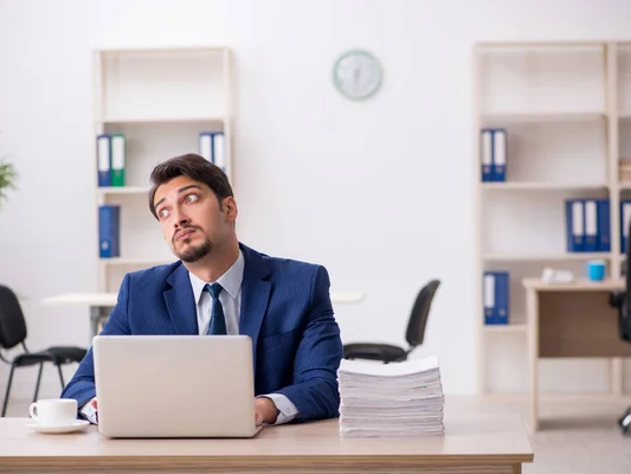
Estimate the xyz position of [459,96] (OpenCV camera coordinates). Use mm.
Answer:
(900, -874, 6858)

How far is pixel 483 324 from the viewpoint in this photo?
670 centimetres

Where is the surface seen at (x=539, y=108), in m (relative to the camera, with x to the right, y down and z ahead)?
(1.40, -0.80, 6.86)

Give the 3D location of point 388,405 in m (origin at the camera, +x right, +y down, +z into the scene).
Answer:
(0.14, 0.33, 2.14)

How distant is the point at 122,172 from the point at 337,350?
14.1 ft

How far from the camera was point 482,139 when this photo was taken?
6639mm

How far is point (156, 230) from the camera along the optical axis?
23.1 feet

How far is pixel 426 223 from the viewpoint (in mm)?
6922

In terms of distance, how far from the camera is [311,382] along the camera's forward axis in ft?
8.12

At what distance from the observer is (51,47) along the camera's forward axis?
7.00 meters

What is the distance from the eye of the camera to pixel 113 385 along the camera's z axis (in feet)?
6.88

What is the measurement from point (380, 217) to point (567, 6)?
1746 millimetres

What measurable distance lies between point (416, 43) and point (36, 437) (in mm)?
5080

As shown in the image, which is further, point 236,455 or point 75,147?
point 75,147

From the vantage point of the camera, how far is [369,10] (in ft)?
22.6

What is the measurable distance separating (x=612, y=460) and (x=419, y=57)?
9.69 feet

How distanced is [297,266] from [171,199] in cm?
36

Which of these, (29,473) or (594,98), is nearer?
(29,473)

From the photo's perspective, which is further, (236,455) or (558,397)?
(558,397)

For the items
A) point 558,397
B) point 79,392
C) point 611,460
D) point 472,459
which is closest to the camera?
point 472,459

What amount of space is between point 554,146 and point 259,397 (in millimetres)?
4894

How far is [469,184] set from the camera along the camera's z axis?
6885 mm

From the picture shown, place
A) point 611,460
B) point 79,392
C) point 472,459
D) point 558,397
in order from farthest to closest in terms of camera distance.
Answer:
point 558,397, point 611,460, point 79,392, point 472,459
